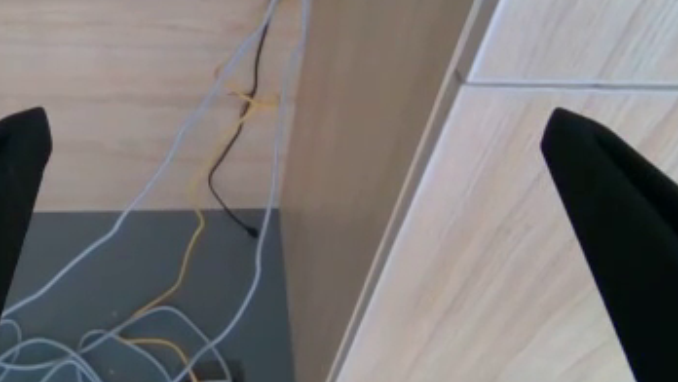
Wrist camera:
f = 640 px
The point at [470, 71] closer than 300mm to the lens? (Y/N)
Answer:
N.
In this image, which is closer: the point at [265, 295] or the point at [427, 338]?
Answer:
For the point at [265, 295] versus the point at [427, 338], closer to the camera is the point at [427, 338].
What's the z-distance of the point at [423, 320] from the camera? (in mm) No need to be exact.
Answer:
The camera depth at the point at [423, 320] is 728mm.
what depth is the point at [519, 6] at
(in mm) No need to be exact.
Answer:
In this image, the depth of the point at [519, 6] is roughly 395mm.
